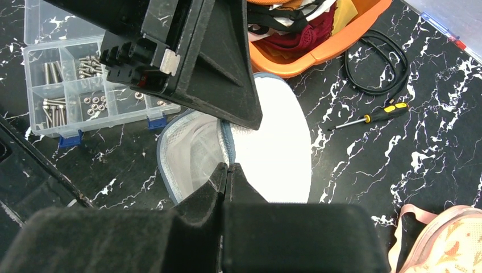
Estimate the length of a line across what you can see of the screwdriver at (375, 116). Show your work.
Real size ~ 15.6 cm
Opposite edges: (328, 130), (409, 106)
Apparent size = sqrt((409 - 328)**2 + (130 - 106)**2) = 84 px
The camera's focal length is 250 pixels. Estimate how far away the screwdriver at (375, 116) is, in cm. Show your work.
Depth = focal length * real size / apparent size = 250 * 15.6 / 84 = 46.4 cm
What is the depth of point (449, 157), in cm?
45.4
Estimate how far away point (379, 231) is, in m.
0.40
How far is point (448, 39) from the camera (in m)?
0.53
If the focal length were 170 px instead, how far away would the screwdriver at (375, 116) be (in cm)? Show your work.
Depth = focal length * real size / apparent size = 170 * 15.6 / 84 = 31.6 cm
